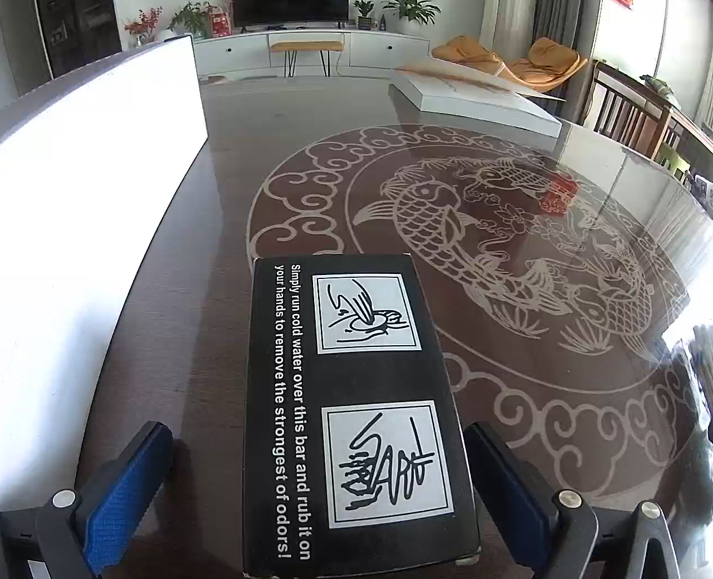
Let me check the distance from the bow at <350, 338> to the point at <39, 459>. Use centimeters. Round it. No bow in view
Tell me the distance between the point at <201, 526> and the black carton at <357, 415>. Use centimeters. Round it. 7 cm
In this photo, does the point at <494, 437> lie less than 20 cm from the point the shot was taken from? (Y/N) Y
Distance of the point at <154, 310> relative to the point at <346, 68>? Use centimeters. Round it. 270 cm
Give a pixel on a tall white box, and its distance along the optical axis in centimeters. <45, 220>, 8 cm
